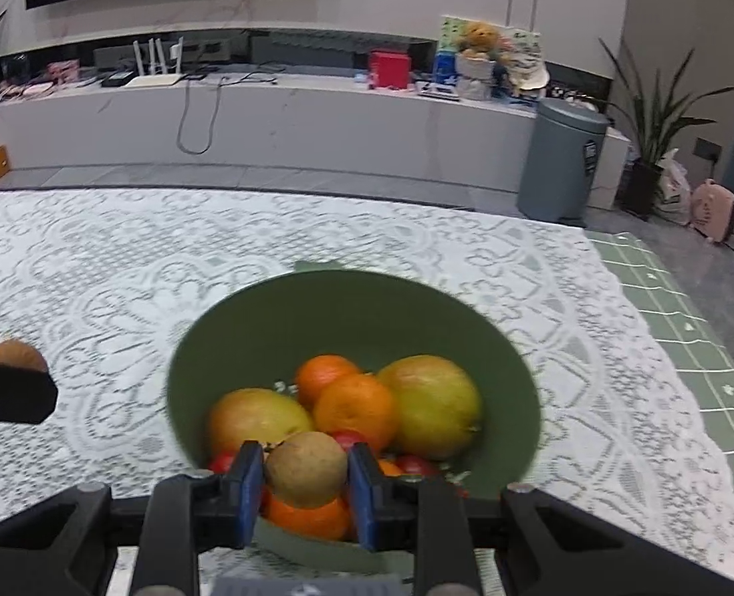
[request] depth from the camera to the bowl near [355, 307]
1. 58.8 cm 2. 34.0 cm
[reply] 2
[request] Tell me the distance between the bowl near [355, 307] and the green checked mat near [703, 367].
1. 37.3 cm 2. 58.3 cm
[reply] 1
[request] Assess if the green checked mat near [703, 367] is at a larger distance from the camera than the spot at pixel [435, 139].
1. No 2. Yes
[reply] 1
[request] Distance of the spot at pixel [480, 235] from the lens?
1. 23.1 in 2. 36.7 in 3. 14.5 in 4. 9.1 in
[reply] 1
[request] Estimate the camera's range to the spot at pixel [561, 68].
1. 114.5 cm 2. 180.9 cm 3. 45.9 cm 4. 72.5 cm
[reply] 2
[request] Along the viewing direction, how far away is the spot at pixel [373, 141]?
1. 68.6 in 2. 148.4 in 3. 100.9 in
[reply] 1
